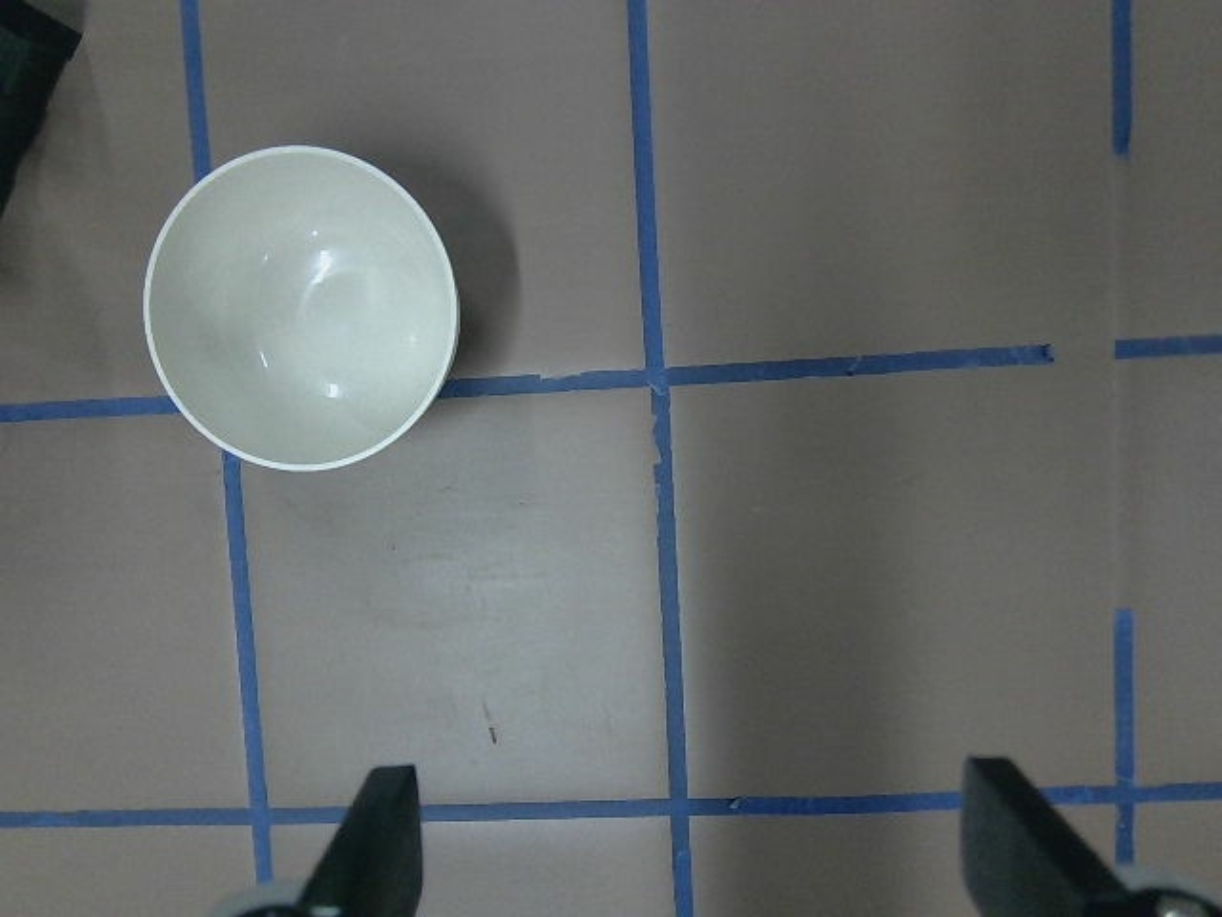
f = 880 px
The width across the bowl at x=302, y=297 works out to 0.147 meters.
